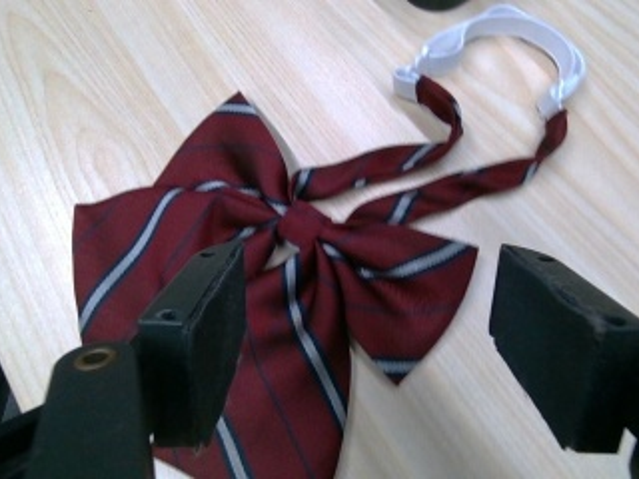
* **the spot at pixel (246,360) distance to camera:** 16 cm.
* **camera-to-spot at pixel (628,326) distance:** 7 cm.
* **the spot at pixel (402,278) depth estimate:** 16 cm.
